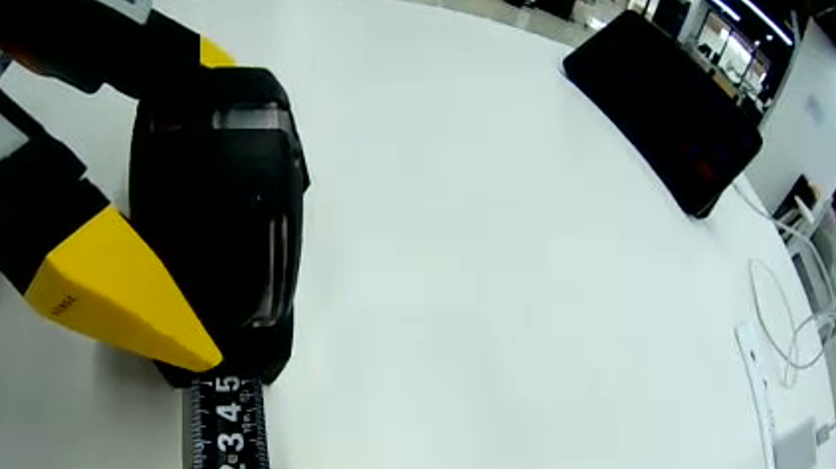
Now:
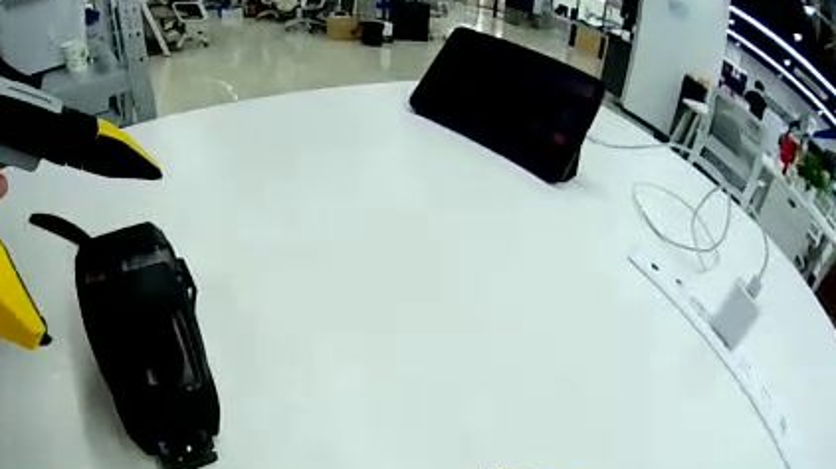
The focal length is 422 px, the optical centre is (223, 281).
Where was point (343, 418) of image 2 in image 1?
[434, 416]
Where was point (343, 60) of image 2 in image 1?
[480, 7]
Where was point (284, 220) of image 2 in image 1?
[416, 135]
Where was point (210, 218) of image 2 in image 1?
[329, 105]
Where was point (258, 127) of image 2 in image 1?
[400, 28]
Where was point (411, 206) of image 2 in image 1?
[557, 175]
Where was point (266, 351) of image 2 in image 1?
[363, 291]
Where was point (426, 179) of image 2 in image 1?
[575, 151]
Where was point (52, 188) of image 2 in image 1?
hidden
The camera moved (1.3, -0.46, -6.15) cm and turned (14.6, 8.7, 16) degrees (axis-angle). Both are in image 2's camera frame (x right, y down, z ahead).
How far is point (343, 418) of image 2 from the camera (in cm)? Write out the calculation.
In image 1: (434, 416)
Lens distortion: too large to triangulate
Estimated depth: about 19.2 cm
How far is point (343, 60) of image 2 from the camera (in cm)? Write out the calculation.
In image 1: (480, 7)
Lens distortion: too large to triangulate
Estimated depth: about 330.4 cm
